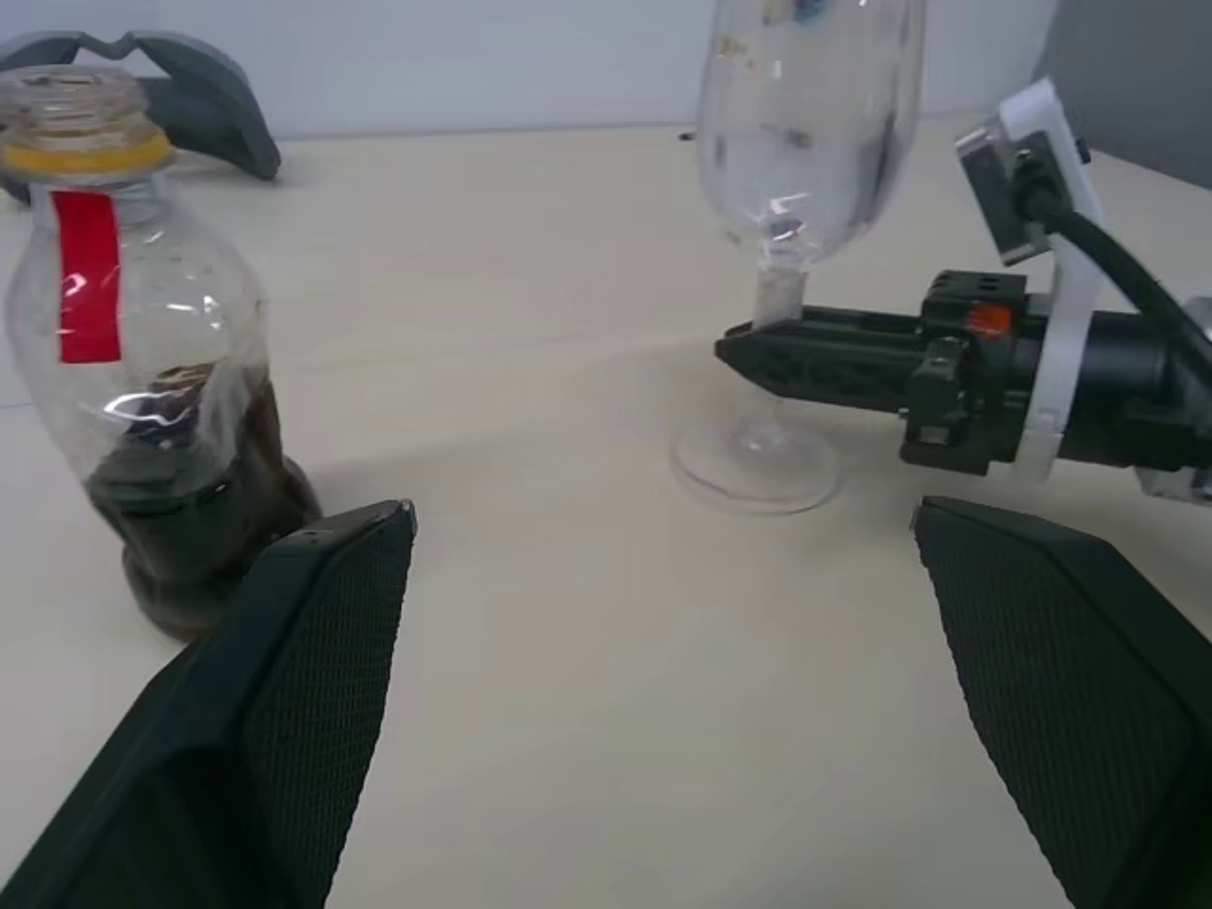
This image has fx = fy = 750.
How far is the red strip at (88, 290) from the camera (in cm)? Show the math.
Real size ≈ 3.7 cm
Edges: (85, 194), (92, 363)
Size in the image = √((92 − 85)² + (363 − 194)²) = 169 px
Depth = focal length × real size / size in the image = 750 × 3.7 / 169 = 16.4 cm
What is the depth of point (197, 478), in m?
0.197
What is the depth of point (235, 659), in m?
0.061
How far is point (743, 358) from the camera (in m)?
0.274
